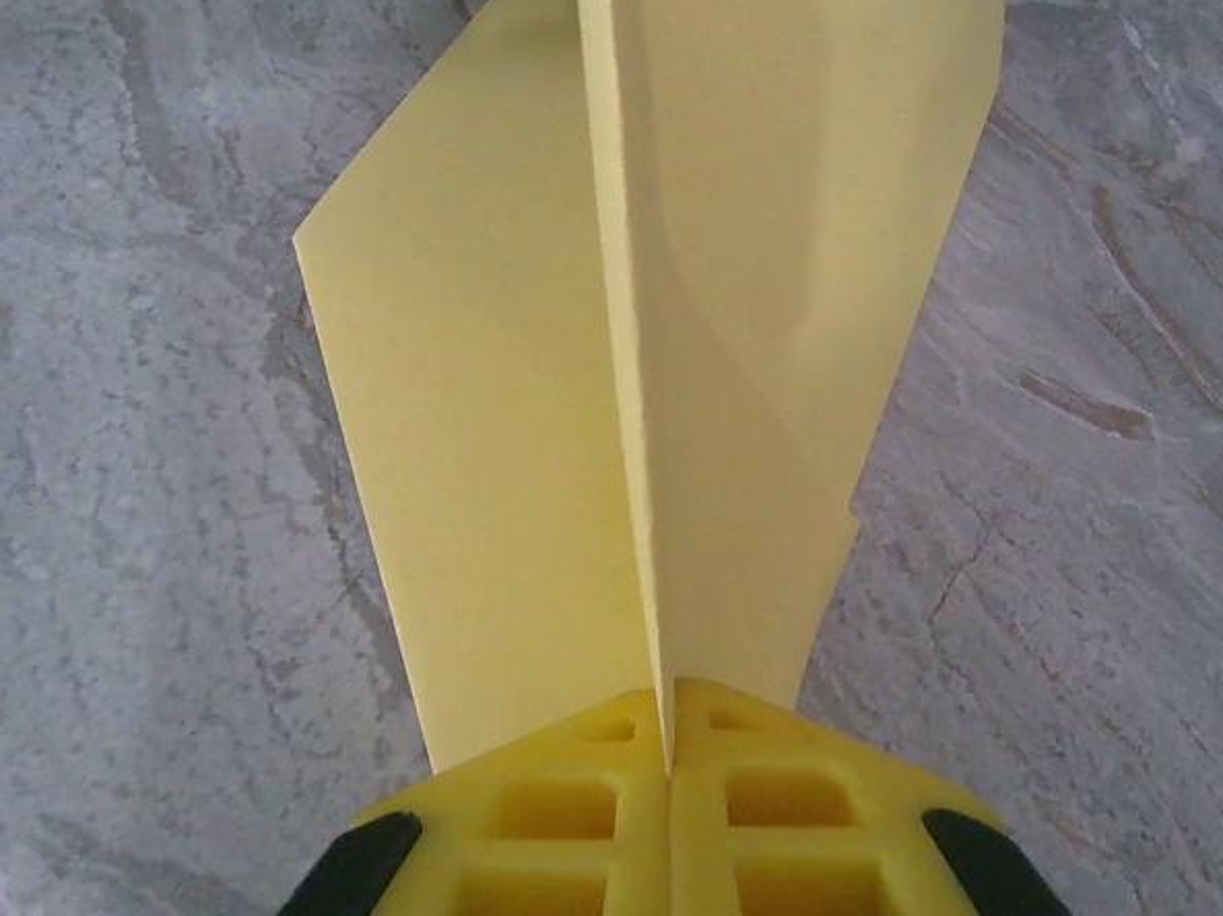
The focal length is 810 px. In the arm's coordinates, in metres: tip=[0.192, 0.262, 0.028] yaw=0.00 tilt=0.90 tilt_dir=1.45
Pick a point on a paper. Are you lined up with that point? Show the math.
Paper: pixel (611, 343)
Going straight down, the gripper lands at: (656, 736)
Offset right in the image ≈ -0.007 m
Offset up in the image ≈ 0.057 m
Image right, in the arm's axes = (cos(yaw), sin(yaw)) = (cos(0.00), sin(0.00)) = (1.000, 0.000)
Image up, in the arm's axes = (-sin(yaw), cos(yaw)) = (0.000, 1.000)
Move = offset right * image right + offset up * image up = -0.007 * (1.000, 0.000) + 0.057 * (0.000, 1.000) = (-0.007, 0.057) m
Goal = tip + move = (0.192, 0.262) + (-0.007, 0.057) = (0.185, 0.319) m
Distance to move = sqrt((-0.007)^2 + 0.057^2) = 0.057 m
Lined up (within 0.02 m)? 0.057 >= 0.02, so no
